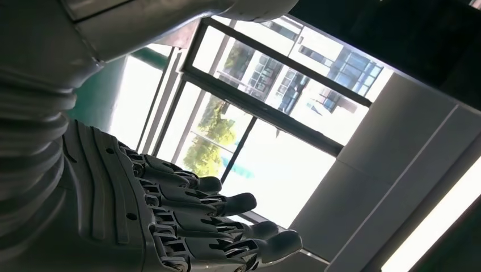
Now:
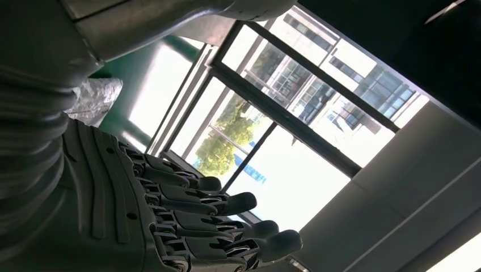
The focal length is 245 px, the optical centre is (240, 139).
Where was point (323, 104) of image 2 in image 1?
[299, 93]
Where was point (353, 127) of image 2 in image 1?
[331, 111]
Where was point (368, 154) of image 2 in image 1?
[348, 132]
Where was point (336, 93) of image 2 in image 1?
[309, 80]
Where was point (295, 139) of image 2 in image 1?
[278, 130]
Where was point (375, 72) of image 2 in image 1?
[344, 55]
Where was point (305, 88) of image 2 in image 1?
[279, 80]
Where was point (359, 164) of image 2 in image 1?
[340, 142]
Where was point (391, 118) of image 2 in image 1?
[365, 95]
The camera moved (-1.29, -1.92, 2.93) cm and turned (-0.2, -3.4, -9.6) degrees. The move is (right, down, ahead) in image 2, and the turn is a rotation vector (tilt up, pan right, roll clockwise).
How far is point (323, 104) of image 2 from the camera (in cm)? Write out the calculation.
Match in image 1: (299, 93)
Lens distortion: small
Without the rotation = (299, 93) rotated by (0.2, 3.4, 9.6) degrees = (322, 103)
Parallax in x = 322 - 323 = -1 px, too small to triangulate
Depth: about 237.6 cm
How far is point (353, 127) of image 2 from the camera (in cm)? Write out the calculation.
Match in image 1: (331, 111)
Lens distortion: small
Without the rotation = (331, 111) rotated by (0.2, 3.4, 9.6) degrees = (352, 127)
Parallax in x = 352 - 353 = -1 px, too small to triangulate
Depth: about 234.9 cm
